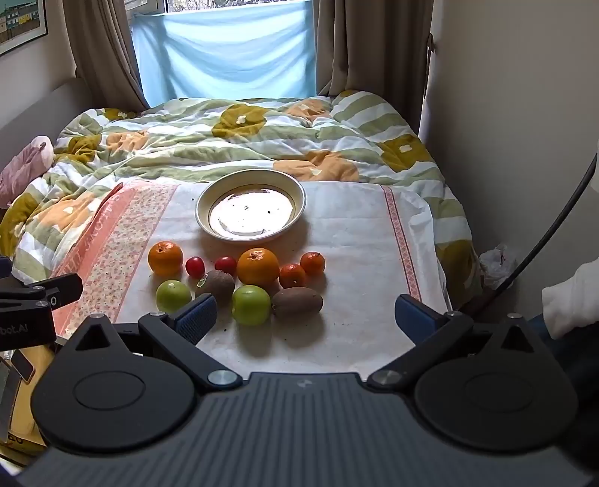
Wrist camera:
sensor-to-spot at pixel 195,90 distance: 154.1 centimetres.
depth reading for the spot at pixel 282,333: 35.2 centimetres.
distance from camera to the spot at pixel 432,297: 36.9 centimetres.
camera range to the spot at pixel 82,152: 99.0 centimetres.
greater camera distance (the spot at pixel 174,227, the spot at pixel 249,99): The spot at pixel 249,99.
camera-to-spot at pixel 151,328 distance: 7.6 centimetres.
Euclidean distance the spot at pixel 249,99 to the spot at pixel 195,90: 45.9 centimetres.
